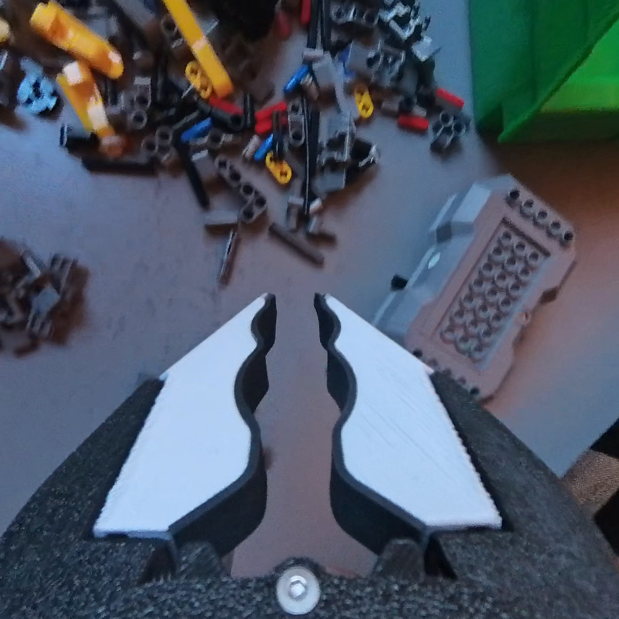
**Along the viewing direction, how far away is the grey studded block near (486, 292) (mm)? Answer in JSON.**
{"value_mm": 176}

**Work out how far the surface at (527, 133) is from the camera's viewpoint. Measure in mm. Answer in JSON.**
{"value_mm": 188}

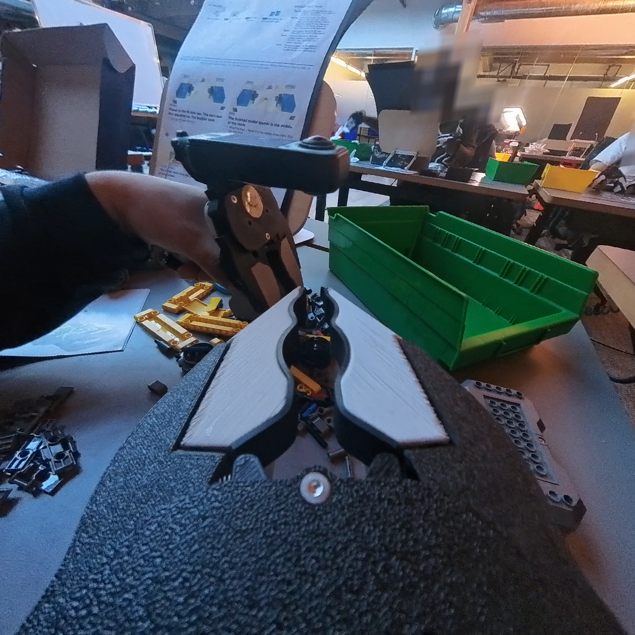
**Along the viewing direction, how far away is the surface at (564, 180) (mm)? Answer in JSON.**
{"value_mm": 1406}

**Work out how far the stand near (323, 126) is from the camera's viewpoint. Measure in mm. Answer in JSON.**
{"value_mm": 394}

